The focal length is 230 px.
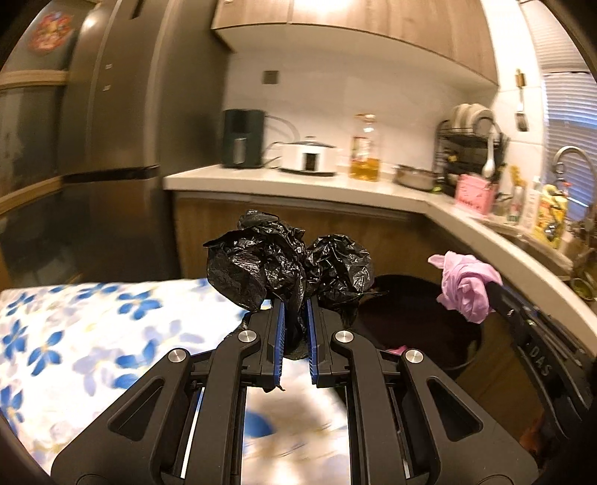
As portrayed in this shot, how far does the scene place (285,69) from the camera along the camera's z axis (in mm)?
1061

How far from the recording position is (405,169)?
3.447 ft

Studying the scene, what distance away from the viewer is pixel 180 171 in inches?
33.70

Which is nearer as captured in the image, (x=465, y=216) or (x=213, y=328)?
(x=213, y=328)

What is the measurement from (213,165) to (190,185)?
0.47 m

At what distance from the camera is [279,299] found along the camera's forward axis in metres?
0.10

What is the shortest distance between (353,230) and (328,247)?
2.350ft

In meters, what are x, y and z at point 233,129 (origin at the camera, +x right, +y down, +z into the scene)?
(-0.300, -0.518, 0.978)

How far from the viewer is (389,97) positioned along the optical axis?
1.08m

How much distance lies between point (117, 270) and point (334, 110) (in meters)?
1.40

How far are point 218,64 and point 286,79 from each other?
405 millimetres

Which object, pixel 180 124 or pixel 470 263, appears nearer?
pixel 470 263

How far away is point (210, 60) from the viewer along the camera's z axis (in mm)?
823

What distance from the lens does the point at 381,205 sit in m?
0.75

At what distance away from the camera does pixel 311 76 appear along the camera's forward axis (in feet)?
3.52

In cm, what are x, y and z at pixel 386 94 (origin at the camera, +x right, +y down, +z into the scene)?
(53.2, -84.6, 107.3)

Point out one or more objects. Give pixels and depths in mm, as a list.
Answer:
- crumpled black bag (287, 269): 110 mm

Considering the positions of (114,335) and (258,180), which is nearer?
(114,335)
